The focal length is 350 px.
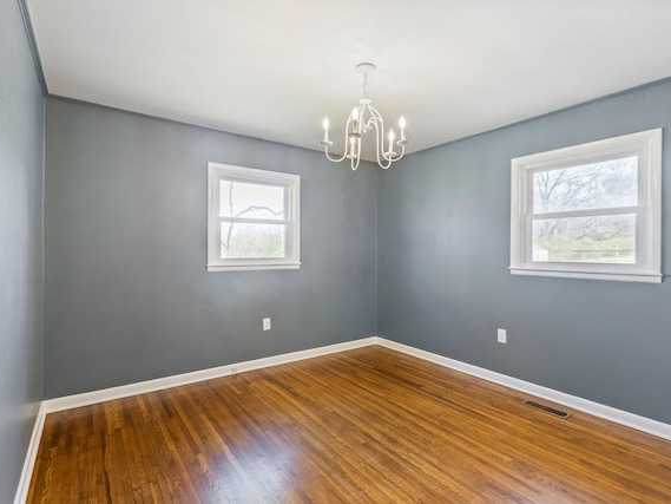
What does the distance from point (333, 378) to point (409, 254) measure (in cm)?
170

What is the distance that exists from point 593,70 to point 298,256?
2982mm

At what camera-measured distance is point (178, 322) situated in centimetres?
325

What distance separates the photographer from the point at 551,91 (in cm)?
258

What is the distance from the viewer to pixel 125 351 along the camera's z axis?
2.99 metres

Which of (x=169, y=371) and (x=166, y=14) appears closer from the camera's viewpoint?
(x=166, y=14)

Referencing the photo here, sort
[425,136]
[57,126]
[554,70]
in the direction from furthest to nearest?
[425,136]
[57,126]
[554,70]

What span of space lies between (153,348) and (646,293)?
3868 millimetres

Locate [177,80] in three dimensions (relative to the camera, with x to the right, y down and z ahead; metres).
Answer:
(-1.09, -1.19, 2.48)

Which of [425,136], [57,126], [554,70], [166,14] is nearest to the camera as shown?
[166,14]

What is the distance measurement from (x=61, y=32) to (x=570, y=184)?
3.64 metres

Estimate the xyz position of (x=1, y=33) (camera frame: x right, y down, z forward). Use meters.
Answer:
(-1.29, -0.85, 1.40)

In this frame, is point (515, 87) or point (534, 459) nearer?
point (534, 459)

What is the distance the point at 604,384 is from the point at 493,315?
0.98m

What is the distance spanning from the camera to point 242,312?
3.62 meters

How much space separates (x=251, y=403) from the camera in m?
2.89

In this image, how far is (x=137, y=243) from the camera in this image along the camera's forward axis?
10.0 ft

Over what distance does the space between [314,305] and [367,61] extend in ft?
8.83

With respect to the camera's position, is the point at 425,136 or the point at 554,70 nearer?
the point at 554,70

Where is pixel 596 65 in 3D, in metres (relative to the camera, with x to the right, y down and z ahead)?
(1.64, -1.17, 2.21)

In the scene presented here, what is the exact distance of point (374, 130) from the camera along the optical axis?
3.52 m

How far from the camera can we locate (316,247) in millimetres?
4180

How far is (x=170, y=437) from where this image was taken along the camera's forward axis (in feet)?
7.75
